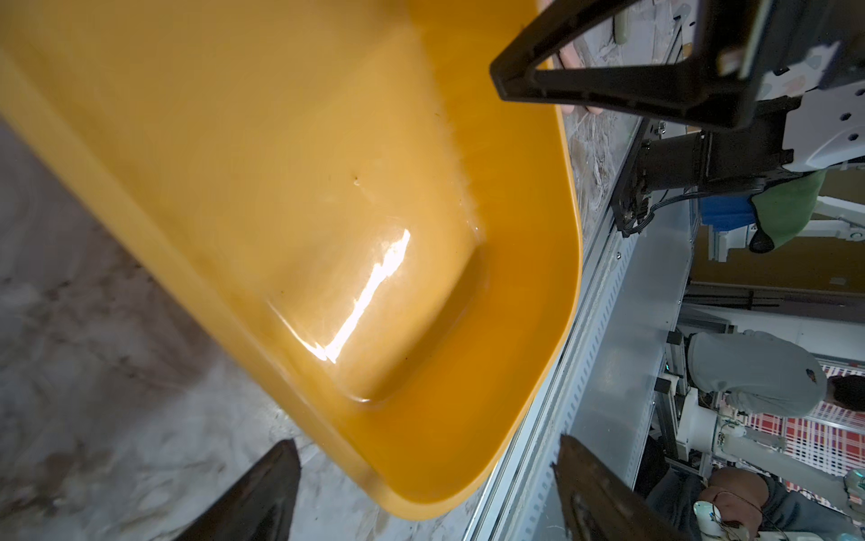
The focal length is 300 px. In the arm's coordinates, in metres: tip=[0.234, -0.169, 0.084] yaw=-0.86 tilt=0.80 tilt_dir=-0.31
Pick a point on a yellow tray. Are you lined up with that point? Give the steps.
Yellow tray: at (295, 149)
Where the gripper would land if it went straight down: (334, 385)
Gap right in the image ≈ -0.015 m
Gap up in the image ≈ 0.099 m
Image right, in the arm's axes = (cos(yaw), sin(yaw)) = (cos(-0.86), sin(-0.86)) = (0.652, -0.758)
Image up, in the arm's axes = (-sin(yaw), cos(yaw)) = (0.758, 0.652)
Move = gap right · image right + gap up · image up = -0.015 · (0.652, -0.758) + 0.099 · (0.758, 0.652) = (0.065, 0.076) m
Target = tip + move = (0.234, -0.169) + (0.065, 0.076) = (0.299, -0.093) m
Distance to move = √(0.065² + 0.076²) = 0.100 m
Lined up (within 0.02 m)? 0.100 ≥ 0.02, so no
